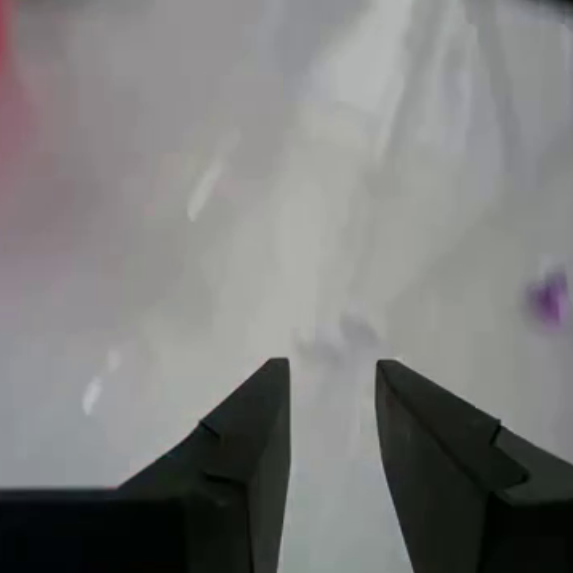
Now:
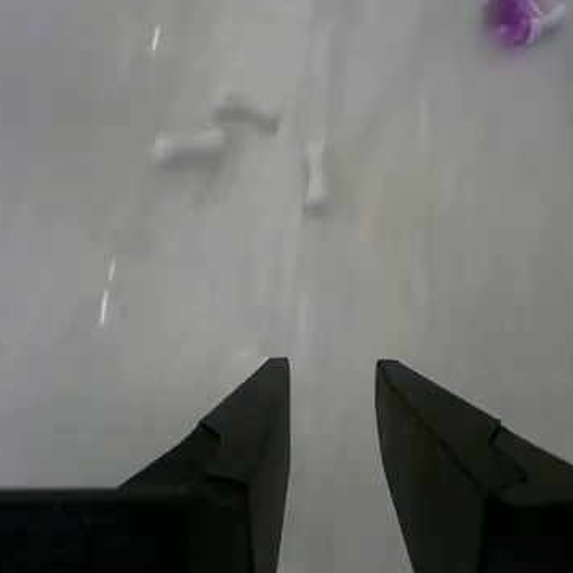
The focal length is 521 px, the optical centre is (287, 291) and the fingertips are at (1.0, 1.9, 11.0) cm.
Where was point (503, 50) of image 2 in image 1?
[537, 322]
